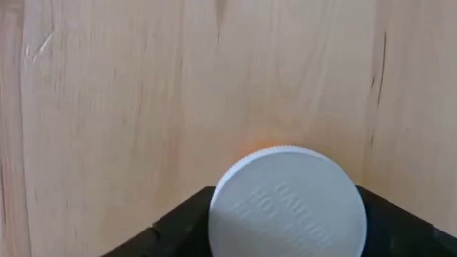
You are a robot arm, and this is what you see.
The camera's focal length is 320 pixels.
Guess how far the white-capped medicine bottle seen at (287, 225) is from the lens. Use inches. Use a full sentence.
The depth at the white-capped medicine bottle seen at (287, 225) is 3.4 inches.
